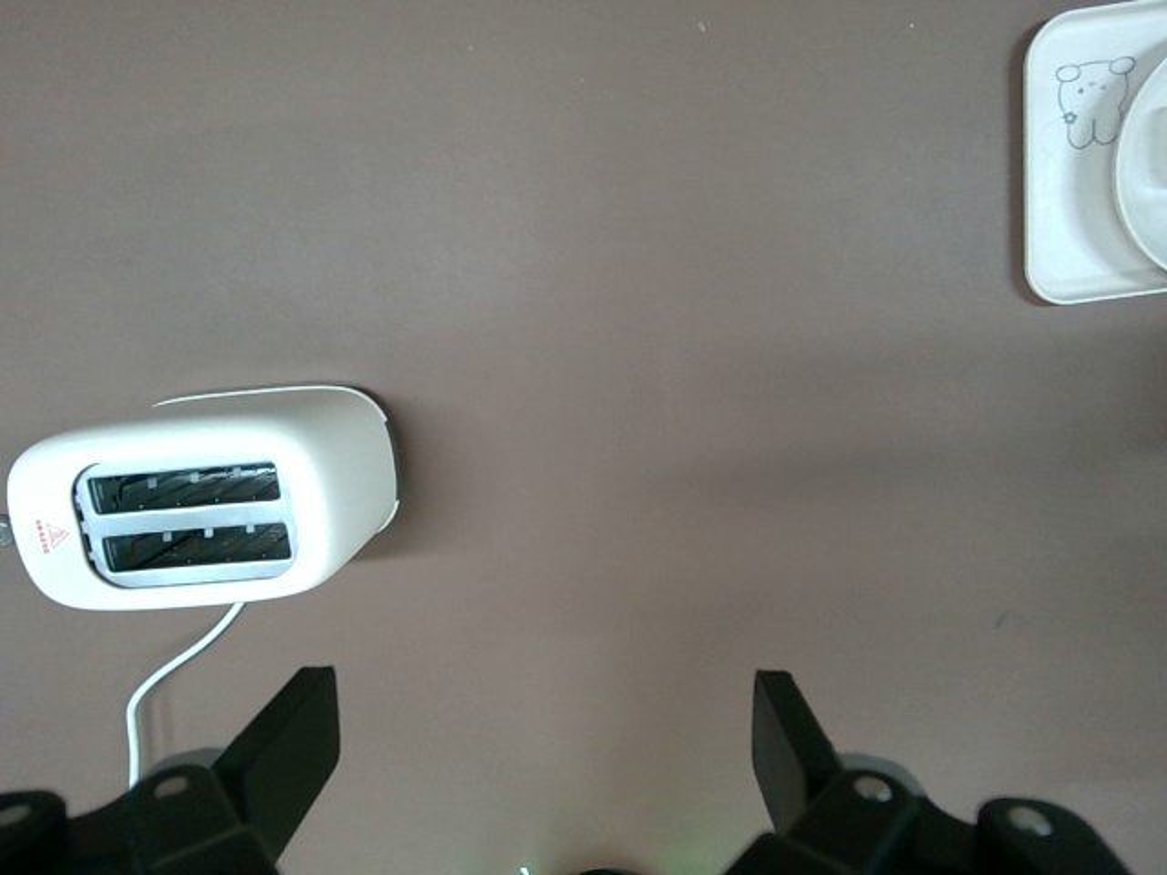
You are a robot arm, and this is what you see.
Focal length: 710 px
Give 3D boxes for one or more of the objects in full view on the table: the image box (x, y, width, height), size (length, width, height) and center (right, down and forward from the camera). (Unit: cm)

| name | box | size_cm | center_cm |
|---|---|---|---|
| white toaster | [7, 385, 392, 226] | [22.1, 13.5, 16.4] | [-27.0, 3.6, 54.6] |

